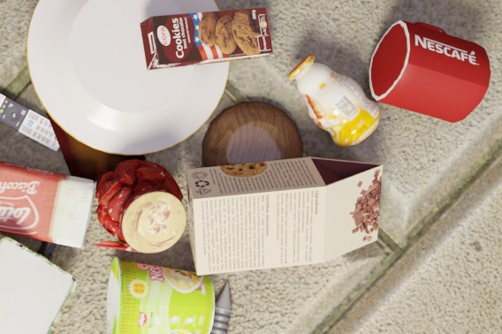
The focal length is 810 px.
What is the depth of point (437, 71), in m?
0.847
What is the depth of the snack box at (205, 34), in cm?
88.2
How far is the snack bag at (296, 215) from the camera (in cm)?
88.1
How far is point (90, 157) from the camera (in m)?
0.901
